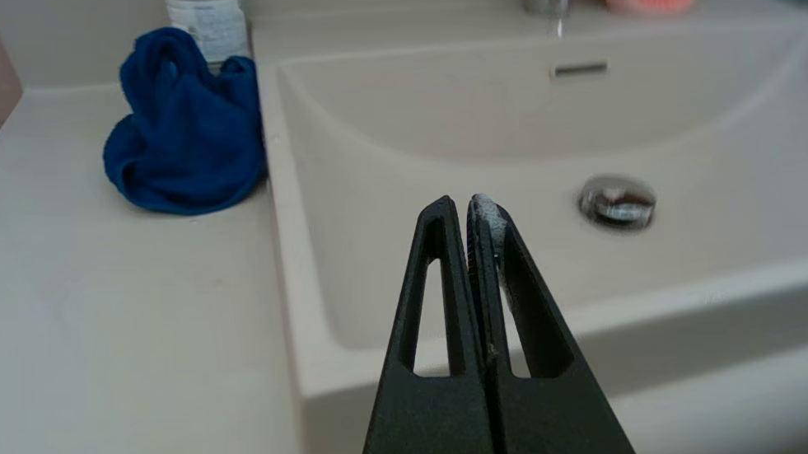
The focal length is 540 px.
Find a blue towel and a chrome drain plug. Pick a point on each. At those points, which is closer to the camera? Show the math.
Blue towel: at (184, 146), depth ~ 37.1 cm
Chrome drain plug: at (616, 199), depth ~ 48.4 cm
Depths: 37.1 < 48.4
Closer to the camera: blue towel
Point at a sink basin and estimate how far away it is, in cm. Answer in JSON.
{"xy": [766, 117], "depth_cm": 55.8}
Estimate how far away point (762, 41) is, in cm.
55.5
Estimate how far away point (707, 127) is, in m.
0.562
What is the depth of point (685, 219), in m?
0.477
